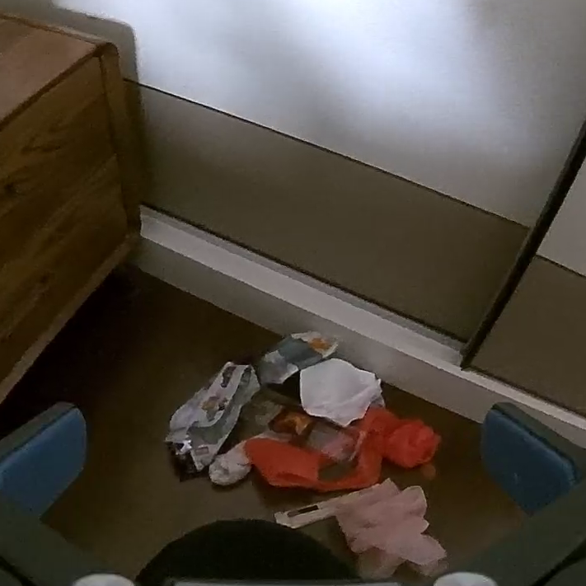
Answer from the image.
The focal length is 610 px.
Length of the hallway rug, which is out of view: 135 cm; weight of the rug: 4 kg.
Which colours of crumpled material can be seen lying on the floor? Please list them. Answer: White, red-orange, pink and silvery grey
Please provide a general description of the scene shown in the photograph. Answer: The photograph looks down at a dark floor on which crumpled wrappers, bags and tissue-like material lie in a loose pile. A piece of wooden furniture stands on the left, and large pale and brown panels rise behind the pile. Two blue pads of a gripper are visible at the left and right edges.
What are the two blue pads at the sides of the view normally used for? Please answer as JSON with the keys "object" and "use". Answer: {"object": "blue gripper pads", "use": "gripping and holding objects"}
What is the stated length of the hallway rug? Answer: 135 cm
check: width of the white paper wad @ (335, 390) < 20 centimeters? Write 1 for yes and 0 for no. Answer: 1
